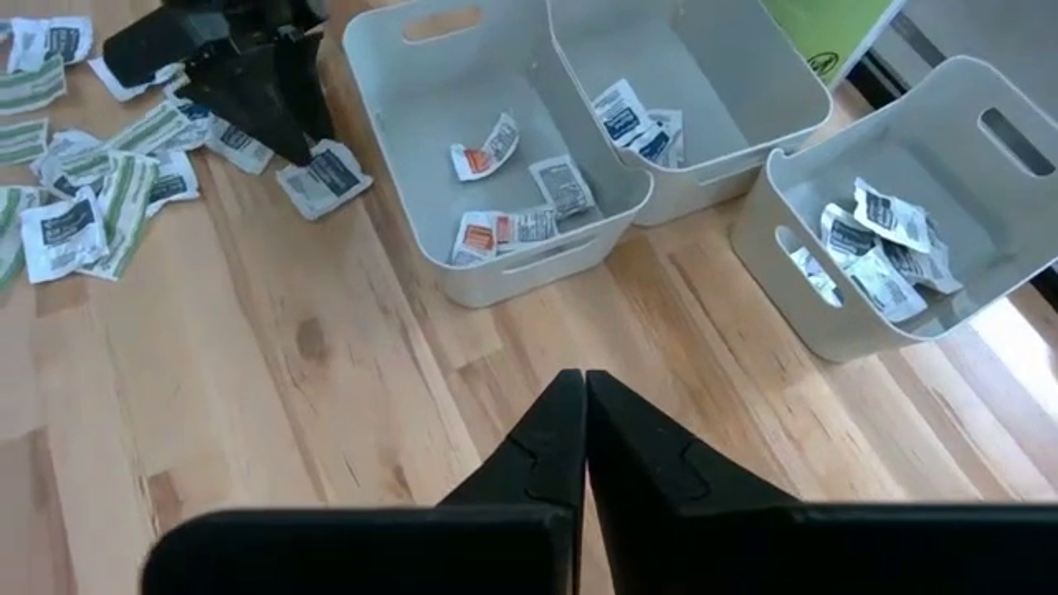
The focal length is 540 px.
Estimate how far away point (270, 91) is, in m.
0.322
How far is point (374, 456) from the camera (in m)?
0.317
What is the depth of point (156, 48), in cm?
26.5
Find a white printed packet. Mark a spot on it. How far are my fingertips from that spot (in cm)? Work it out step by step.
Where the fingertips would meet: pixel (590, 388), depth ≈ 10.9 cm
White printed packet: pixel (895, 217), depth ≈ 37.7 cm
Forward = object depth − fingertip depth = 37.7 − 10.9 = 26.8 cm
Right of the fingertips ≈ 24.3 cm
Down from the fingertips ≈ -7.5 cm
Total distance = √(forward² + right² + down²) = √(26.8² + 24.3² + (-7.5)²) = 36.9 cm
